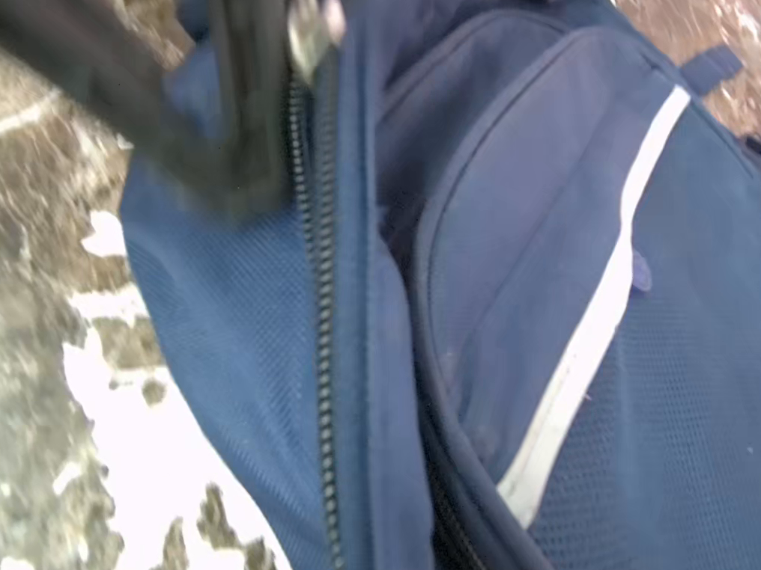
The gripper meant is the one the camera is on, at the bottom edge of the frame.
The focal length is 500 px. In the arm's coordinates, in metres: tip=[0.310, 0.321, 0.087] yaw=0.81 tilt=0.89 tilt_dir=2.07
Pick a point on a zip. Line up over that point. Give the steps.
Zip: pixel (323, 231)
Where the gripper would land: (300, 530)
Offset right in the picture ≈ -0.021 m, ignoring height (the point only appears right of the landing spot because of the viewpoint)
Offset up in the picture ≈ 0.049 m
Picture right, in the arm's axes = (cos(yaw), sin(yaw)) = (cos(0.81), sin(0.81)) = (0.689, 0.724)
Picture up, in the arm's axes = (-sin(yaw), cos(yaw)) = (-0.724, 0.689)
Move = offset right * picture right + offset up * picture up = -0.021 * (0.689, 0.724) + 0.049 * (-0.724, 0.689) = (-0.050, 0.019) m
Target = tip + move = (0.310, 0.321) + (-0.050, 0.019) = (0.260, 0.340) m
Length of the move = sqrt((-0.050)^2 + 0.019^2) = 0.053 m
Lined up already (within 0.02 m)? 0.053 >= 0.02, so no
